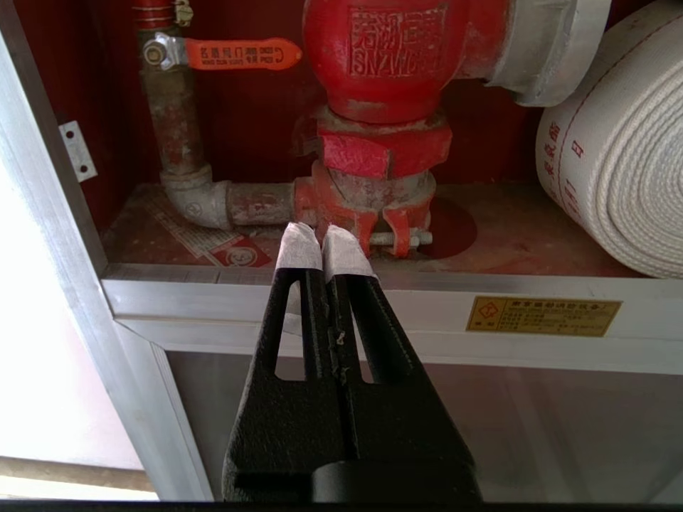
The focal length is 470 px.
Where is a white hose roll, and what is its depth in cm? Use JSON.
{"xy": [649, 163], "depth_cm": 27.9}
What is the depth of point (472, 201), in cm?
41.2
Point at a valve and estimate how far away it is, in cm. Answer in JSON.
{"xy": [385, 65], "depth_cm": 26.0}
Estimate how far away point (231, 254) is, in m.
0.379
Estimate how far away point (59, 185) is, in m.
0.291
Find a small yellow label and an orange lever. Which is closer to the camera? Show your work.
Small yellow label: at (542, 316), depth: about 31.4 cm
Orange lever: at (240, 52), depth: about 27.5 cm
Comparison: 27.5 < 31.4
Closer to the camera: orange lever
